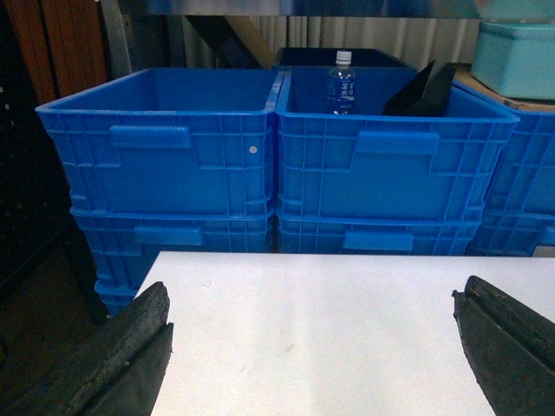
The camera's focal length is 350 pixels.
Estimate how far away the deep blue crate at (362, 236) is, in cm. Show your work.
Real size ≈ 29.4 cm
Edges: (279, 233), (469, 241)
Apparent size = sqrt((469 - 279)^2 + (241 - 233)^2) = 190 px
Distance = focal length * real size / apparent size = 350 * 29.4 / 190 = 54.2 cm
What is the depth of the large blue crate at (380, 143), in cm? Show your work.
Real size ≈ 29.5 cm
Edges: (280, 140), (502, 148)
Apparent size = sqrt((502 - 280)^2 + (148 - 140)^2) = 222 px
Distance = focal length * real size / apparent size = 350 * 29.5 / 222 = 46.5 cm
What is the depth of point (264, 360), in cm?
37.2
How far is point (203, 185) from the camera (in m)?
0.495
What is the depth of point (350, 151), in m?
0.466
